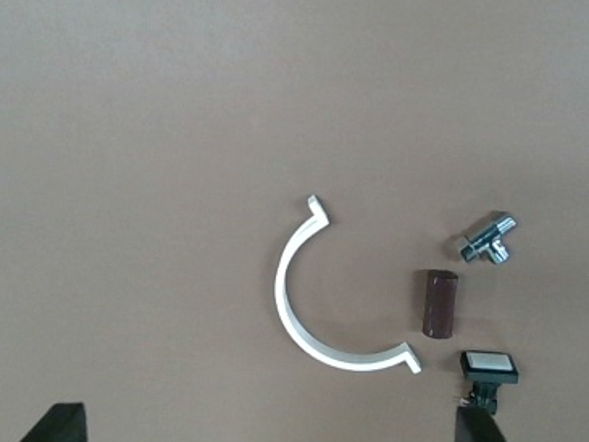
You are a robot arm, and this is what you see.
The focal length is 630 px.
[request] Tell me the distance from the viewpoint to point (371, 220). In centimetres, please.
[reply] 60.4 centimetres
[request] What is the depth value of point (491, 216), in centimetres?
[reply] 59.5 centimetres
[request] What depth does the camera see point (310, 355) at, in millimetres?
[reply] 640 millimetres
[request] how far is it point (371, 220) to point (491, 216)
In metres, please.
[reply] 0.114 metres
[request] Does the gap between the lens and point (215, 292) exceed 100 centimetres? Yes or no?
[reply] No
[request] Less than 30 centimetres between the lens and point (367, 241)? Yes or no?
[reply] No
